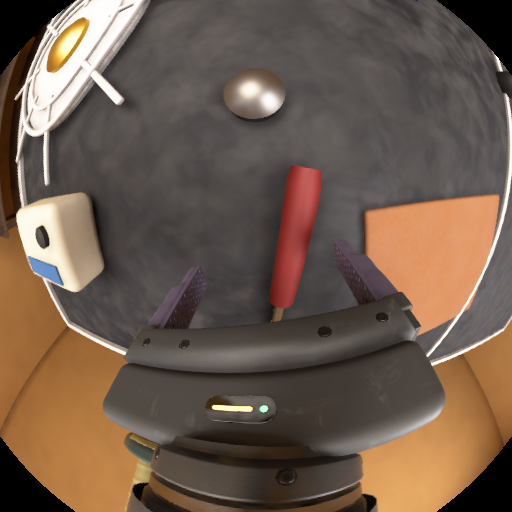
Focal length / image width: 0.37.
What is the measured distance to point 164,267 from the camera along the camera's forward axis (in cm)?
19.7

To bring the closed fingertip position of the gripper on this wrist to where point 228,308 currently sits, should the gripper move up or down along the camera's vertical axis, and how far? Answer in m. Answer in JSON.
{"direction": "down", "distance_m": 0.056}

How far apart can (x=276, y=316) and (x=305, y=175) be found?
0.475 feet

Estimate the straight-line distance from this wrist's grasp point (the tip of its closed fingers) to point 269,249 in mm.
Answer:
30

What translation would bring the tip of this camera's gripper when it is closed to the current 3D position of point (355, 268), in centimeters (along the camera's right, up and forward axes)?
(5.0, -0.1, -5.2)

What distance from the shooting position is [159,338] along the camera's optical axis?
0.219ft

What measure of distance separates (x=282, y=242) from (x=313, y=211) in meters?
0.036

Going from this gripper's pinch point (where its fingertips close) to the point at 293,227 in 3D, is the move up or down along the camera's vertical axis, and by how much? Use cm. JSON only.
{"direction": "up", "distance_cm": 2.8}

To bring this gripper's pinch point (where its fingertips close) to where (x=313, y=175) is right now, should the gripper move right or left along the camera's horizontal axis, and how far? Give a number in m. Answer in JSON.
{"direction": "right", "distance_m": 0.032}

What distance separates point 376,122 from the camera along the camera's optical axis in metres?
0.115

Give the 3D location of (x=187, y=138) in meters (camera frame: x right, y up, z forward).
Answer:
(-0.060, 0.103, 0.135)

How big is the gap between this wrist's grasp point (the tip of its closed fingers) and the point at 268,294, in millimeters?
63

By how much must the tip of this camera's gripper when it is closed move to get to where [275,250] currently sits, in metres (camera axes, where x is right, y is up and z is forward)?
(0.010, 0.012, 0.027)

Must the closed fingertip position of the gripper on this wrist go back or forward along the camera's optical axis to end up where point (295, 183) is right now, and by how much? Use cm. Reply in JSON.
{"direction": "back", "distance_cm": 2.5}

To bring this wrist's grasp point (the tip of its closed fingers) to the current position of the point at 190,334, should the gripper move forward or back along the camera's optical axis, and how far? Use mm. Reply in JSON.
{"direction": "back", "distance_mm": 86}

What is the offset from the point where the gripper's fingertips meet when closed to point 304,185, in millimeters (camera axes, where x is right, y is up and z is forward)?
(26, 57, -28)

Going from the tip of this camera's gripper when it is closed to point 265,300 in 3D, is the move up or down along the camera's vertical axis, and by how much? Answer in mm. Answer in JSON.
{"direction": "down", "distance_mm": 43}

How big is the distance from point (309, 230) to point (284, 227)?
20 mm

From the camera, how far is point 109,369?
1.013 meters

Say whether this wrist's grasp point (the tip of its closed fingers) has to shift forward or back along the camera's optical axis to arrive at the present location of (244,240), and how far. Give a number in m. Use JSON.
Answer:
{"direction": "forward", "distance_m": 0.024}
